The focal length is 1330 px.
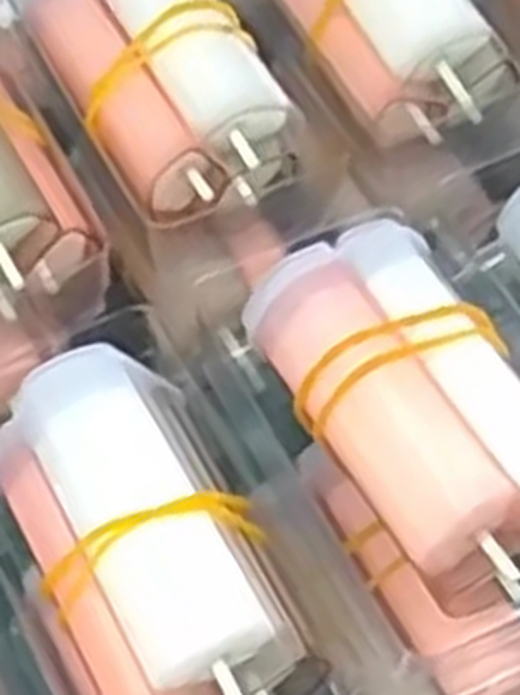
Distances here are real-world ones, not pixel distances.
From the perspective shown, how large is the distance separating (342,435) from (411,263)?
0.036 m

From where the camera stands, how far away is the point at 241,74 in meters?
0.267

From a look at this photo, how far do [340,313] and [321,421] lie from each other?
2.0cm

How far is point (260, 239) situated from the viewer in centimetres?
29.2

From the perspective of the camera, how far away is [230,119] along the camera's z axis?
10.39 inches

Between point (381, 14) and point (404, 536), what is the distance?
0.388 feet

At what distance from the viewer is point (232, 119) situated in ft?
0.866

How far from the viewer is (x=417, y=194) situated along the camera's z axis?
0.994 ft

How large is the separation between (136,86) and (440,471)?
0.104 metres

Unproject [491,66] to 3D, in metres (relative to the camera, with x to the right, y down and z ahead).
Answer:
(0.048, -0.058, 0.287)

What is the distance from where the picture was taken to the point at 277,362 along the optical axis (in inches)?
9.35

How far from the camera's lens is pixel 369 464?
223 mm

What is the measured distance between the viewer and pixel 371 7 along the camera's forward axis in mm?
282

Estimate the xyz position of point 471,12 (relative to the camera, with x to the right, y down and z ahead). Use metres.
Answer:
(0.043, -0.067, 0.279)

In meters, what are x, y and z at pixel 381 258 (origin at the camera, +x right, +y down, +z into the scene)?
(0.022, -0.016, 0.241)

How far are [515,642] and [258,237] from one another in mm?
104

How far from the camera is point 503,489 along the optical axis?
212 mm
